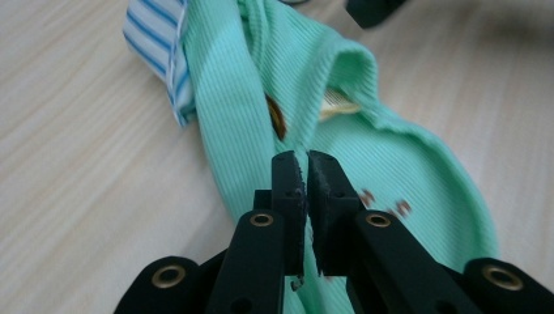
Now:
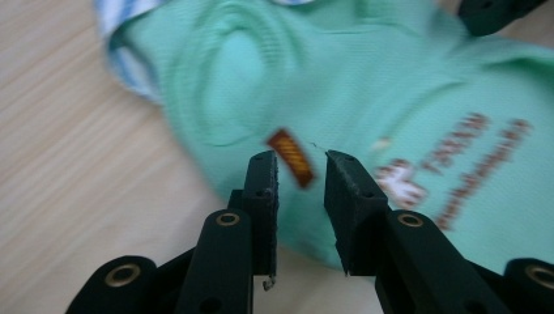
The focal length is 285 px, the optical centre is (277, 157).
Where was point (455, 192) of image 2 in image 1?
hidden
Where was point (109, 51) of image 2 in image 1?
moved
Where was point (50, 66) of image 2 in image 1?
out of view
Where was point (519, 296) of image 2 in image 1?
on the gripper
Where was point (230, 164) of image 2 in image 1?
hidden
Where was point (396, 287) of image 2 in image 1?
on the gripper
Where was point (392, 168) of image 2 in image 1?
hidden
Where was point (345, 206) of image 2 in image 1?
on the gripper
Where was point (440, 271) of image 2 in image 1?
on the gripper
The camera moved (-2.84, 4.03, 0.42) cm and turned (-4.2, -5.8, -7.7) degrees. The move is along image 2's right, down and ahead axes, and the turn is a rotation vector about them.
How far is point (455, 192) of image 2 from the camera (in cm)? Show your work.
Match in image 1: hidden, so can't triangulate
Depth ≈ 13.8 cm
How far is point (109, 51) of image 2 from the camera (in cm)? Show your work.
Match in image 1: it moved, so can't triangulate
Depth ≈ 15.1 cm
